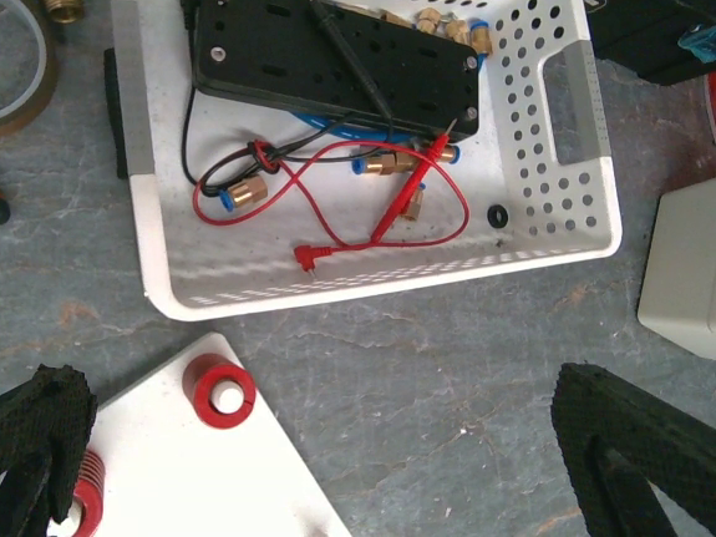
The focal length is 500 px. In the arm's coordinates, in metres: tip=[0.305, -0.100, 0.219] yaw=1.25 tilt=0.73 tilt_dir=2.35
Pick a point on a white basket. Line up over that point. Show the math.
White basket: pixel (206, 272)
Spot straight below the gripper: (219, 385)
Offset right in the picture ≈ 0.000 m
Offset up in the picture ≈ 0.061 m
Picture right, in the arm's axes = (cos(yaw), sin(yaw)) = (cos(1.25), sin(1.25)) = (0.315, 0.949)
Picture up, in the arm's axes = (-sin(yaw), cos(yaw)) = (-0.949, 0.315)
Move = offset right · picture right + offset up · picture up = 0.000 · (0.315, 0.949) + 0.061 · (-0.949, 0.315) = (-0.058, 0.019) m
New position = tip + move = (0.305, -0.100) + (-0.058, 0.019) = (0.247, -0.081) m
Distance to move = √((-0.058)² + 0.019²) = 0.061 m
Lined up already (within 0.02 m)? 0.061 ≥ 0.02, so no
